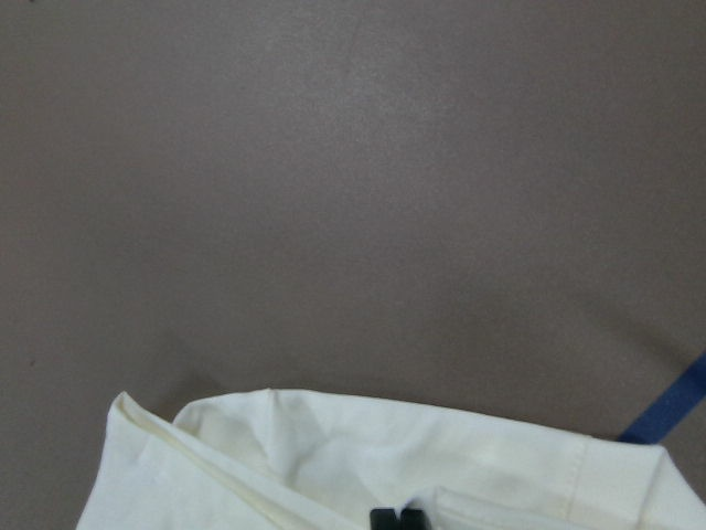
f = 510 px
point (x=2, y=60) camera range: 25.2 centimeters
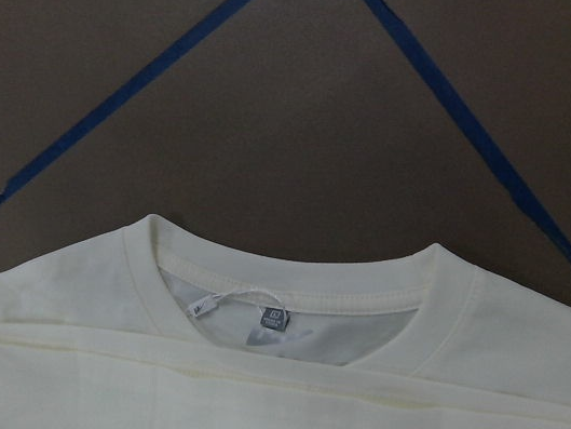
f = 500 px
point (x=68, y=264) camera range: 30.7 centimeters
